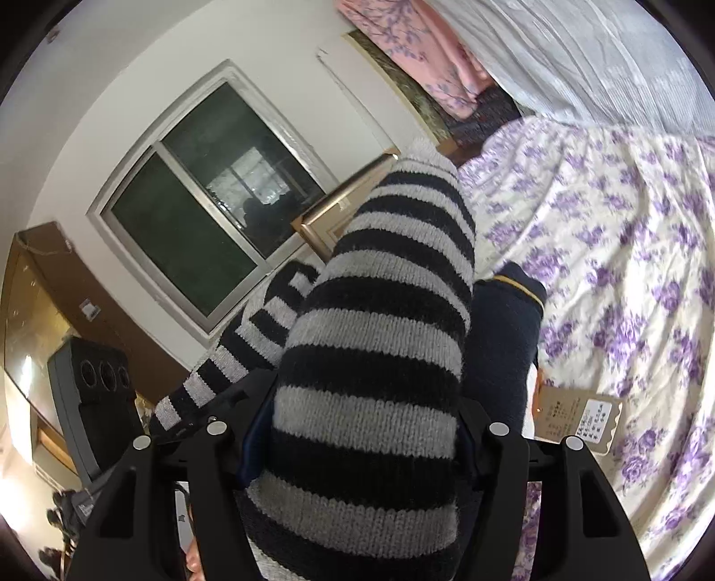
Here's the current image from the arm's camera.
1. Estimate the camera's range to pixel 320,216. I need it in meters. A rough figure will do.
1.37 m.
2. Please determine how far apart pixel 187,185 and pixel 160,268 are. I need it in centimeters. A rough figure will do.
56 cm.
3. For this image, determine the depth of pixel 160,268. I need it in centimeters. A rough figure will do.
141 cm.
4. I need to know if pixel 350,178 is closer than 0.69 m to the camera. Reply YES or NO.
NO.
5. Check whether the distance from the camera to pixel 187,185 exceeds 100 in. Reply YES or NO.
NO.
